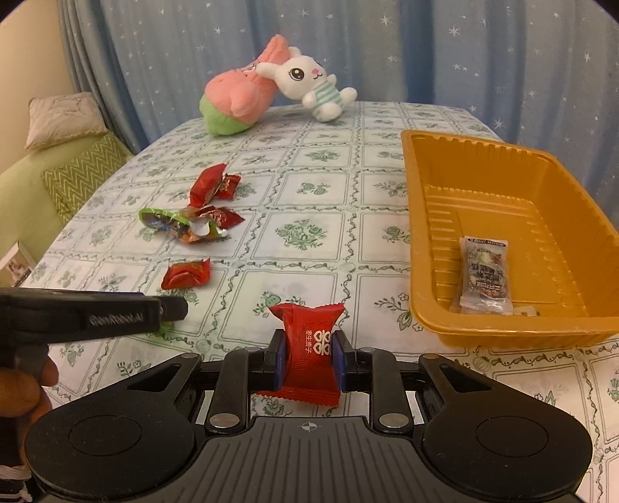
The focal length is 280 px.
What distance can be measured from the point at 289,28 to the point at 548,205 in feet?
2.595

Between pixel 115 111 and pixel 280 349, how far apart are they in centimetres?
152.2

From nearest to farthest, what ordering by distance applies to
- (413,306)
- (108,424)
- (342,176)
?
(108,424) → (413,306) → (342,176)

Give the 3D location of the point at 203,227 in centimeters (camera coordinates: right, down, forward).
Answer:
(-10.6, -4.1, 27.8)

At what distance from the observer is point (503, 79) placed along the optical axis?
52.6cm

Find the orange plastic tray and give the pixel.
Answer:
[426,217]

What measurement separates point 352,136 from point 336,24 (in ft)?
1.566

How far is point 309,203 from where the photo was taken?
12.65 inches

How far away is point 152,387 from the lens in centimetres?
7.2

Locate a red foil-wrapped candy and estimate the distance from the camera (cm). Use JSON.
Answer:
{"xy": [308, 348], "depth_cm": 12.7}

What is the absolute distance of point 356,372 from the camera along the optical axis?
0.297 ft

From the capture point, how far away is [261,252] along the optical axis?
0.897 feet

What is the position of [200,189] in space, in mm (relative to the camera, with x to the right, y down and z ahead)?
(-133, -97, 333)

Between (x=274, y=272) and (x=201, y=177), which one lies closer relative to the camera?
(x=274, y=272)

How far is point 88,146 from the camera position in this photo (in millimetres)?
947

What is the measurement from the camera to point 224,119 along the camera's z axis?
48.3 cm

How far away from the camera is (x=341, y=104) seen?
515 mm

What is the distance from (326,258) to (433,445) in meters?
0.215

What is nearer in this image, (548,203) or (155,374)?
(155,374)
